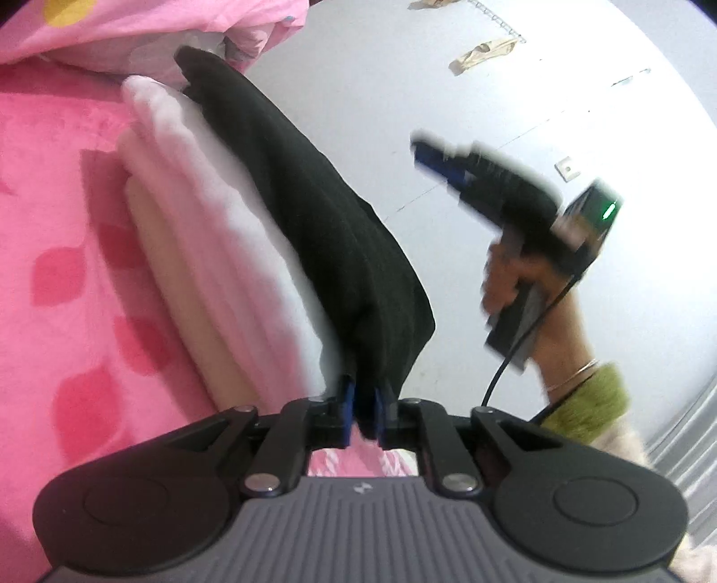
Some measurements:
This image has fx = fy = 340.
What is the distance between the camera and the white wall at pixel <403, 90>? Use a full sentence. Looking through the camera, the white wall at pixel <403, 90> is about 114.9 centimetres away.
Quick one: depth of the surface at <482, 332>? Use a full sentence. The surface at <482, 332> lies at roughly 114.1 centimetres from the camera.
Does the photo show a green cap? Nope
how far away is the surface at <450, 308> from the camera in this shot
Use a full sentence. Judging by eye, the surface at <450, 308> is 115.8 centimetres from the camera.
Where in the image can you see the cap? I can't tell, because I don't see any cap.
